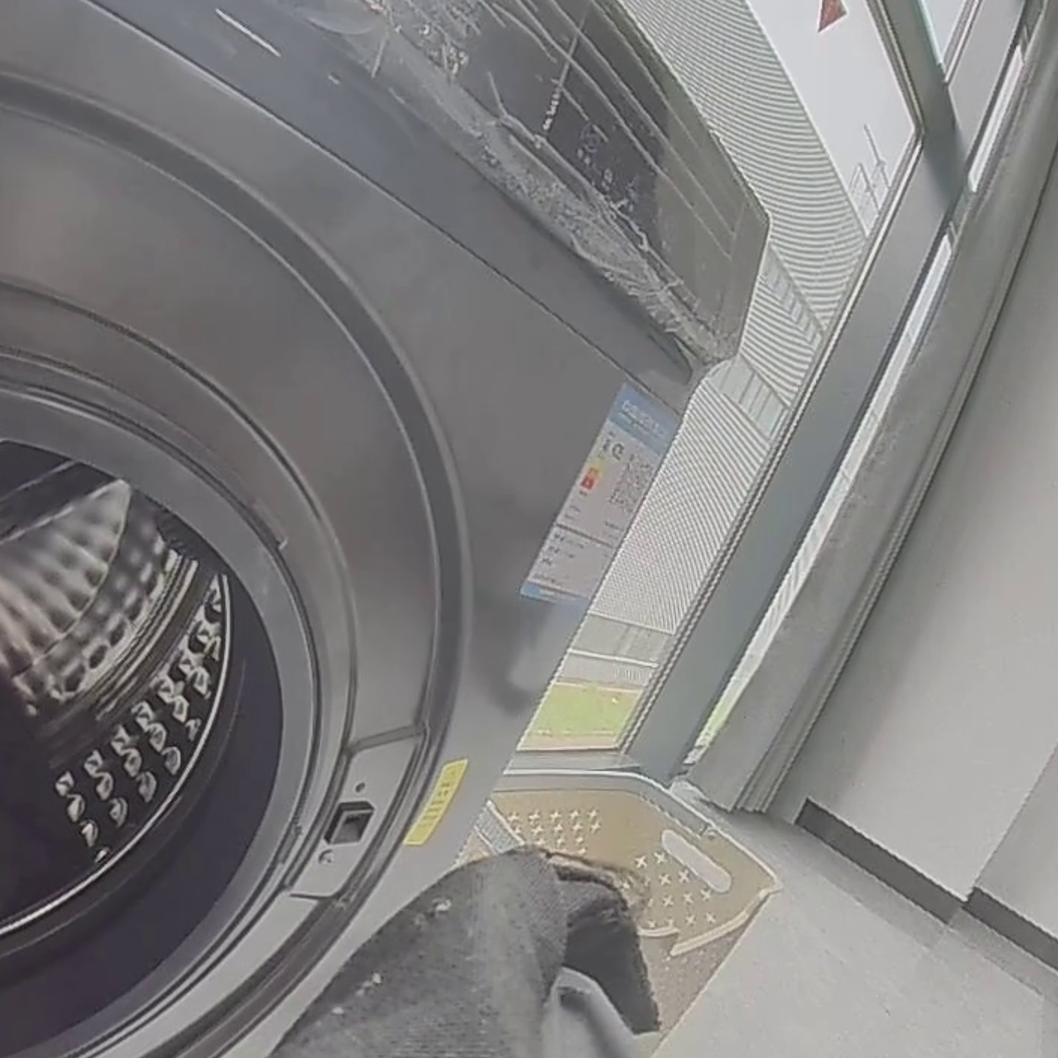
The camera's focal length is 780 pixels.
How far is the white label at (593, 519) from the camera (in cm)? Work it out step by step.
Actual span ≈ 11.2 cm
Opposite edges: (554, 599), (654, 401)
Span in pixels = √((654 - 554)² + (599 - 401)²) = 222 px
Distance = focal length × actual span / span in pixels = 780 × 11.2 / 222 = 39.4 cm
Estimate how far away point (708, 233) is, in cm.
34.9
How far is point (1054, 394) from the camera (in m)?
1.968
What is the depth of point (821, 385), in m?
2.001
